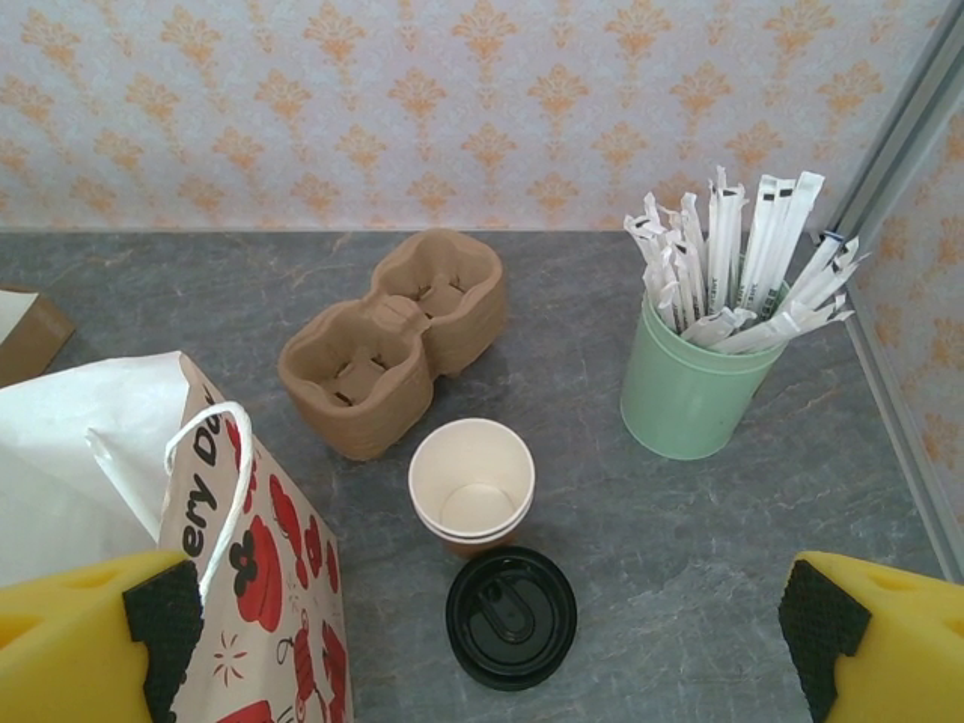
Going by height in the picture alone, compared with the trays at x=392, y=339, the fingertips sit lower.
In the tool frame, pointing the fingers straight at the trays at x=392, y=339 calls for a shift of 80 mm left and 130 mm down.
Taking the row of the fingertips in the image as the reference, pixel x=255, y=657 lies below it.
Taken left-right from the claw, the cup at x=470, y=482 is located 15 mm left.
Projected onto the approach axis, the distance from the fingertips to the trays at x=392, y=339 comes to 380 mm.
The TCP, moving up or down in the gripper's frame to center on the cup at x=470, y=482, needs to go 238 mm down.
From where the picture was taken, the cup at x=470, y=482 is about 493 mm away.
